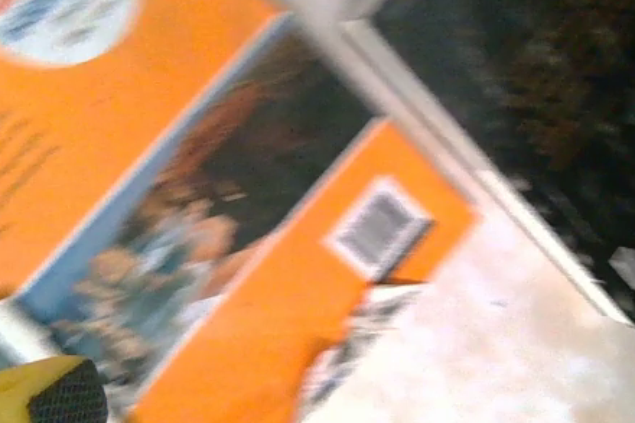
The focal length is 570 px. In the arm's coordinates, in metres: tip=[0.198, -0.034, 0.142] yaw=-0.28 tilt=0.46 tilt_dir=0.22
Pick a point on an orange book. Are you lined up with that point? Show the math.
Orange book: at (143, 149)
Going straight down, the gripper lands at: (245, 204)
Offset right in the picture ≈ -0.032 m
Offset up in the picture ≈ 0.022 m
Picture right, in the arm's axes = (cos(yaw), sin(yaw)) = (cos(-0.28), sin(-0.28)) = (0.961, -0.276)
Picture up, in the arm's axes = (-sin(yaw), cos(yaw)) = (0.276, 0.961)
Move = offset right × picture right + offset up × picture up = -0.032 × (0.961, -0.276) + 0.022 × (0.276, 0.961) = (-0.025, 0.030) m
Goal = tip + move = (0.198, -0.034) + (-0.025, 0.030) = (0.173, -0.004) m
Length of the move = √((-0.025)² + 0.030²) = 0.039 m
Lined up (within 0.02 m)? 0.039 ≥ 0.02, so no
